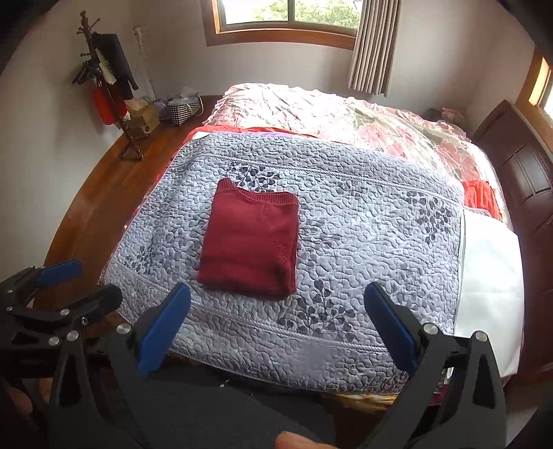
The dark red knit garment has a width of 23.1 cm.
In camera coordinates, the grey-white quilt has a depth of 56.7 cm.
